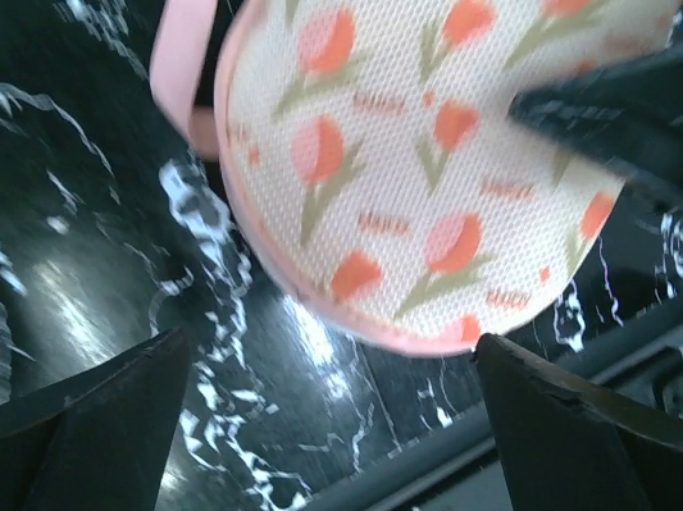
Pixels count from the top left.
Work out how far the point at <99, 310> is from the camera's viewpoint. 23.9 centimetres
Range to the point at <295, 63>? 19.2 centimetres
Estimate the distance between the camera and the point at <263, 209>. 19.0 centimetres
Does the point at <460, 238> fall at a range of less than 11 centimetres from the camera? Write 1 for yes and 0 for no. 0
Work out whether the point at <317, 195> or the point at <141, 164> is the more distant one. the point at <141, 164>
